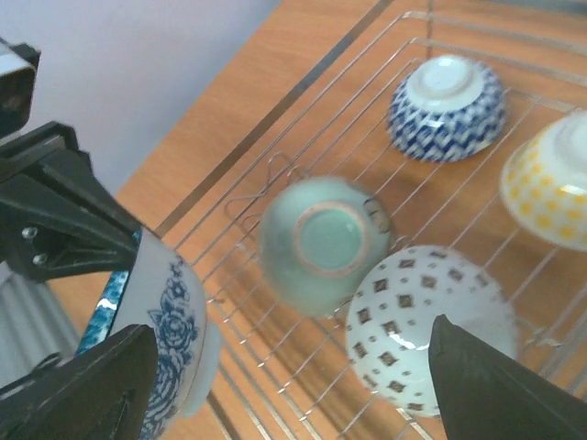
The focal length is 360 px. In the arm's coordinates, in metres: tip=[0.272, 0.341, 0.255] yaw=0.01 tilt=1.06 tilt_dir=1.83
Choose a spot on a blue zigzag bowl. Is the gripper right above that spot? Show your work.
Blue zigzag bowl: at (449, 105)
Where the gripper would land: (400, 398)
Gap right in the image ~ 0.076 m
Gap up in the image ~ 0.233 m
Image right, in the arm's axes = (cos(yaw), sin(yaw)) = (cos(0.01), sin(0.01)) = (1.000, 0.010)
Image up, in the arm's axes = (-sin(yaw), cos(yaw)) = (-0.010, 1.000)
Move = gap right * image right + gap up * image up = 0.076 * (1.000, 0.010) + 0.233 * (-0.010, 1.000) = (0.074, 0.234) m
Goal = tip + move = (0.272, 0.341) + (0.074, 0.234) = (0.346, 0.575) m
Length of the move = sqrt(0.074**2 + 0.234**2) = 0.245 m
Lined up (within 0.02 m)? 0.245 >= 0.02, so no
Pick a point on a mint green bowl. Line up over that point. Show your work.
Mint green bowl: at (325, 233)
Where the gripper would land: (400, 398)
Gap right in the image ~ -0.031 m
Gap up in the image ~ 0.102 m
Image right, in the arm's axes = (cos(yaw), sin(yaw)) = (cos(0.01), sin(0.01)) = (1.000, 0.010)
Image up, in the arm's axes = (-sin(yaw), cos(yaw)) = (-0.010, 1.000)
Move = gap right * image right + gap up * image up = -0.031 * (1.000, 0.010) + 0.102 * (-0.010, 1.000) = (-0.032, 0.102) m
Goal = tip + move = (0.272, 0.341) + (-0.032, 0.102) = (0.240, 0.443) m
Length of the move = sqrt((-0.032)**2 + 0.102**2) = 0.107 m
Already lined up (within 0.02 m)? 0.107 >= 0.02, so no
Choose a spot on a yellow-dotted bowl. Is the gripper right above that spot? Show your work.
Yellow-dotted bowl: at (543, 188)
Where the gripper would land: (400, 398)
Gap right in the image ~ 0.121 m
Gap up in the image ~ 0.139 m
Image right, in the arm's axes = (cos(yaw), sin(yaw)) = (cos(0.01), sin(0.01)) = (1.000, 0.010)
Image up, in the arm's axes = (-sin(yaw), cos(yaw)) = (-0.010, 1.000)
Move = gap right * image right + gap up * image up = 0.121 * (1.000, 0.010) + 0.139 * (-0.010, 1.000) = (0.120, 0.140) m
Goal = tip + move = (0.272, 0.341) + (0.120, 0.140) = (0.392, 0.481) m
Length of the move = sqrt(0.120**2 + 0.140**2) = 0.184 m
Lined up (within 0.02 m)? 0.184 >= 0.02, so no
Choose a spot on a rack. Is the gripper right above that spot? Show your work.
Rack: at (288, 375)
Where the gripper would land: (400, 398)
Gap right in the image ~ -0.115 m
Gap up in the image ~ 0.031 m
Image right, in the arm's axes = (cos(yaw), sin(yaw)) = (cos(0.01), sin(0.01)) = (1.000, 0.010)
Image up, in the arm's axes = (-sin(yaw), cos(yaw)) = (-0.010, 1.000)
Move = gap right * image right + gap up * image up = -0.115 * (1.000, 0.010) + 0.031 * (-0.010, 1.000) = (-0.115, 0.030) m
Goal = tip + move = (0.272, 0.341) + (-0.115, 0.030) = (0.157, 0.371) m
Length of the move = sqrt((-0.115)**2 + 0.030**2) = 0.119 m
Lined up (within 0.02 m)? 0.119 >= 0.02, so no
